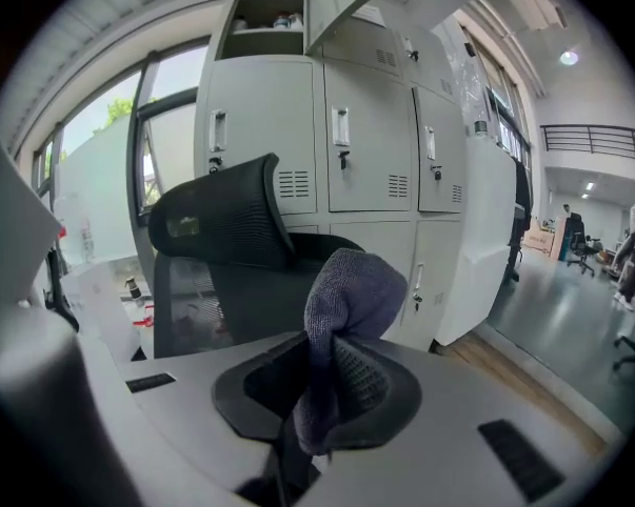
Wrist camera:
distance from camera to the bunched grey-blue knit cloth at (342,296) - 10 centimetres.
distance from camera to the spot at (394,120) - 36 centimetres.
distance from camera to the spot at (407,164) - 41 centimetres.
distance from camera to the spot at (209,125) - 28 centimetres.
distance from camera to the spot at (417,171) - 42 centimetres.
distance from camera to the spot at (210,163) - 31 centimetres.
